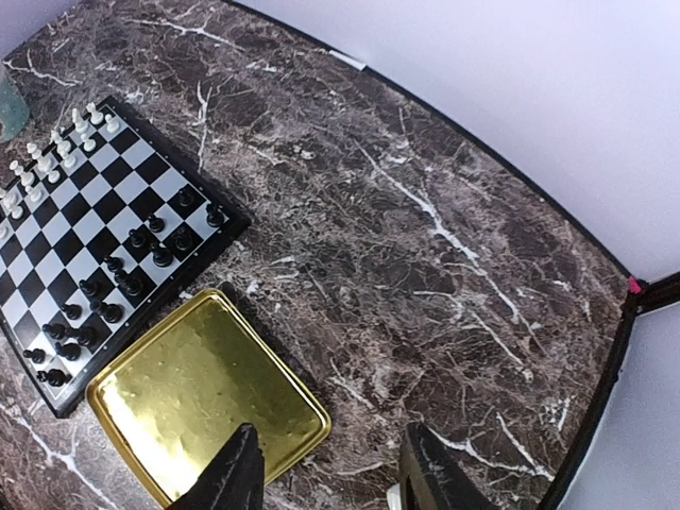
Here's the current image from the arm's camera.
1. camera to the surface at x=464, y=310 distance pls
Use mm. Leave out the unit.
358
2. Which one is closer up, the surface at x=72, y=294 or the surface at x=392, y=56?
surface at x=72, y=294
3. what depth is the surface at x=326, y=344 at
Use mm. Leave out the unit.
332
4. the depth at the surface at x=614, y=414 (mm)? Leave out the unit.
352
